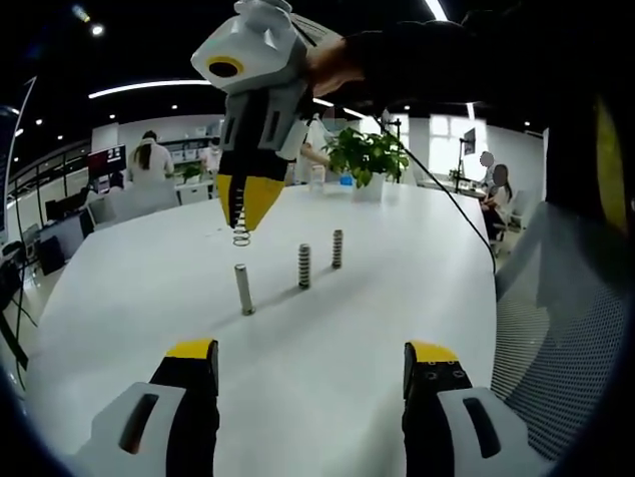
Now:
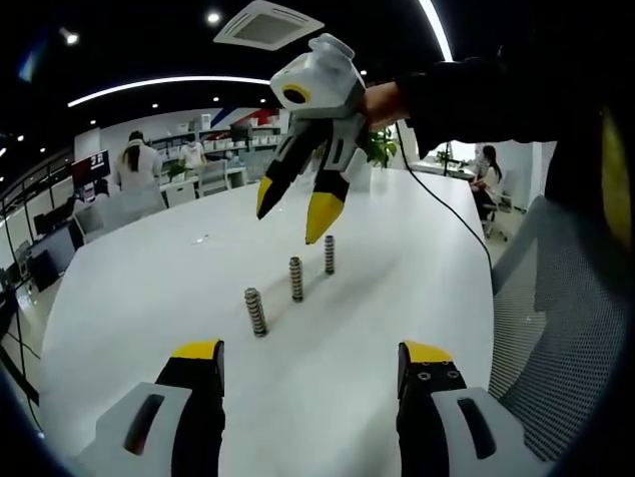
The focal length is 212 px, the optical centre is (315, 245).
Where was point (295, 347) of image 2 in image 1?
[298, 328]
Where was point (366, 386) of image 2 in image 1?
[365, 369]
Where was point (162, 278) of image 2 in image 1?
[172, 262]
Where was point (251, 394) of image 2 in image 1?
[248, 369]
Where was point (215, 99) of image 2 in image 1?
hidden
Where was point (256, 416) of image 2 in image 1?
[250, 391]
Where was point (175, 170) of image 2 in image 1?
[190, 172]
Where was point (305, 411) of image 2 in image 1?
[302, 389]
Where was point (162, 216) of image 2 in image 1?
[176, 212]
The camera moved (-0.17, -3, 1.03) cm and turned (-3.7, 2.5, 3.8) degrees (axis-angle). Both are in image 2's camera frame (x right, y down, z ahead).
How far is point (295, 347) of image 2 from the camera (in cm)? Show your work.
Match in image 1: (298, 328)
Lens distortion: too large to triangulate
Depth by eye: about 19.6 cm
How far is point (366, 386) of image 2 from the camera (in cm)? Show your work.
Match in image 1: (365, 369)
Lens distortion: too large to triangulate
Depth by eye: about 15.0 cm
